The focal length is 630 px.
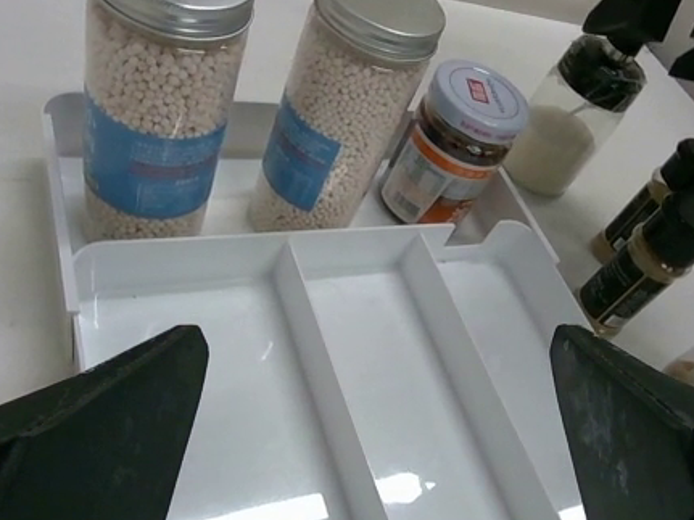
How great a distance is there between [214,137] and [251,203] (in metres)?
0.090

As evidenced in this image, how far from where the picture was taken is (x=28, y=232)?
320 millimetres

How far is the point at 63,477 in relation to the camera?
0.092 m

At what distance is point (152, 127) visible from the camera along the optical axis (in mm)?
256

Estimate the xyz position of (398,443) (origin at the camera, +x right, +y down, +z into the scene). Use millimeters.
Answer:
(26, 90, 307)

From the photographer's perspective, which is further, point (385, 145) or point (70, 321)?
point (385, 145)

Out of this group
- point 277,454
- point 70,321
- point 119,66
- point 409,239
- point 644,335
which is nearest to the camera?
point 119,66

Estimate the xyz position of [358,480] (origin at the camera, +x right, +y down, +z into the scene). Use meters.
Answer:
(0.005, 0.096, 0.273)

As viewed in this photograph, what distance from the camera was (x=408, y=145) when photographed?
378 millimetres

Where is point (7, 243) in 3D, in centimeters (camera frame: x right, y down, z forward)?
(-16.2, -0.8, 31.2)

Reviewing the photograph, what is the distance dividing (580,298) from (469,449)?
147 mm

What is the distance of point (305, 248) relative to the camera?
0.333 metres

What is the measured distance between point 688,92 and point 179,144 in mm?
747

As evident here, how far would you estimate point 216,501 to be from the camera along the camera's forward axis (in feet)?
0.870

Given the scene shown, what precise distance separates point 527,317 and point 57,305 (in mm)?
263

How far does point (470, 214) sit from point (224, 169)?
0.170 meters

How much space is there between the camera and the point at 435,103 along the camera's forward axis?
0.350 metres

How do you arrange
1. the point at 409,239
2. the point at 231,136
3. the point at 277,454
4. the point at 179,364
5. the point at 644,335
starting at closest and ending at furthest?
the point at 179,364 < the point at 277,454 < the point at 409,239 < the point at 231,136 < the point at 644,335

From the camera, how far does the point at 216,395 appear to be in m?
0.294

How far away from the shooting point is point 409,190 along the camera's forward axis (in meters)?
0.386

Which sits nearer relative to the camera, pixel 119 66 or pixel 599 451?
pixel 599 451

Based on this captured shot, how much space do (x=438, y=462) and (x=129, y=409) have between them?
22.4cm

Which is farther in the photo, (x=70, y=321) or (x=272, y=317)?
(x=272, y=317)
